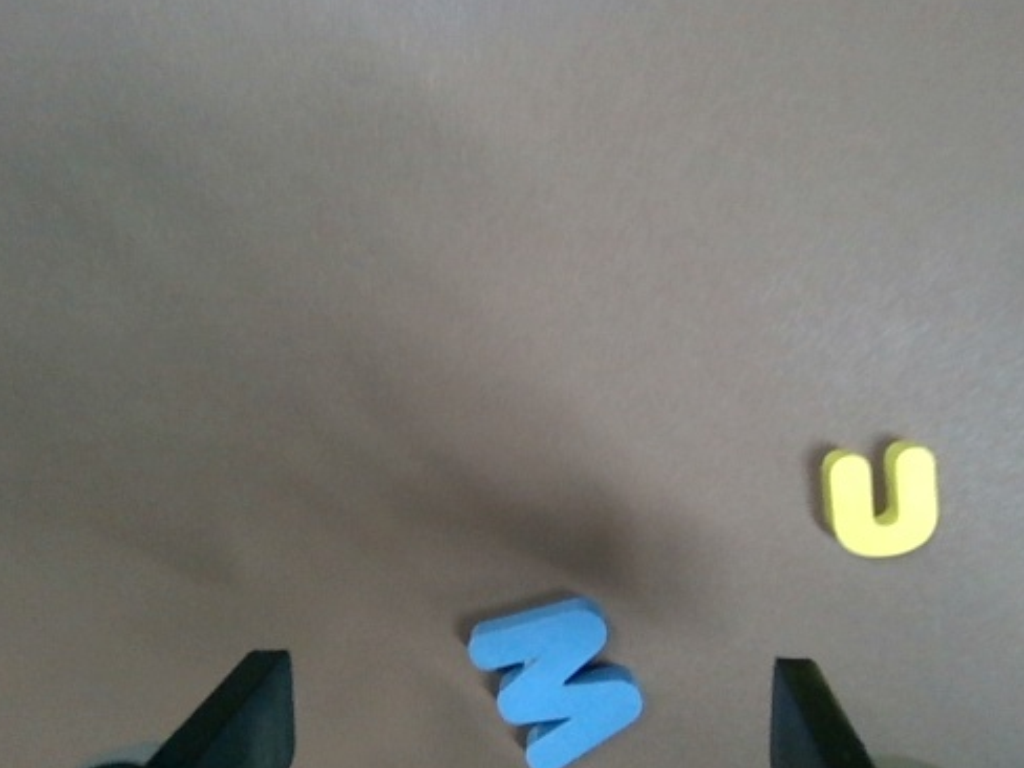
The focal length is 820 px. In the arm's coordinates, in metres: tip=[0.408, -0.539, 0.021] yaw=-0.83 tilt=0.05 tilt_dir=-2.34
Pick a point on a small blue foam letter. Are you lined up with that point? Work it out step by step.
Small blue foam letter: pixel (555, 685)
Going straight down, the gripper lands at: (540, 650)
Gap right in the picture: about 0.003 m
Gap up in the picture: about -0.008 m
Picture right, in the arm's axes = (cos(yaw), sin(yaw)) = (cos(-0.83), sin(-0.83)) = (0.675, -0.738)
Picture up, in the arm's axes = (-sin(yaw), cos(yaw)) = (0.738, 0.675)
Move = gap right * picture right + gap up * picture up = 0.003 * (0.675, -0.738) + (-0.008) * (0.738, 0.675) = (-0.004, -0.008) m
Goal = tip + move = (0.408, -0.539) + (-0.004, -0.008) = (0.404, -0.547) m
Length of the move = sqrt((-0.004)^2 + (-0.008)^2) = 0.009 m
Lined up (within 0.02 m)? 0.009 < 0.02, so yes
